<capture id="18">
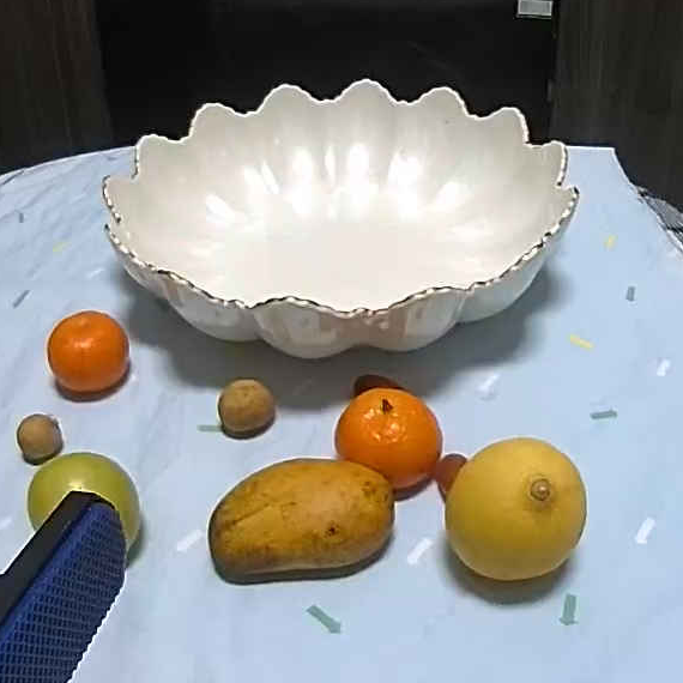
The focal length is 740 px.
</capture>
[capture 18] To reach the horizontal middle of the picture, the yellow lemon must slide left.
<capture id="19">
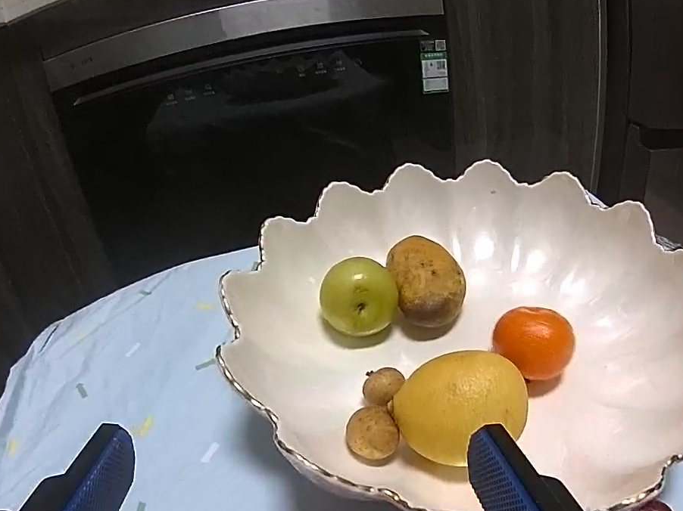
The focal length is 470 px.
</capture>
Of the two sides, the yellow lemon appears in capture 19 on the right.
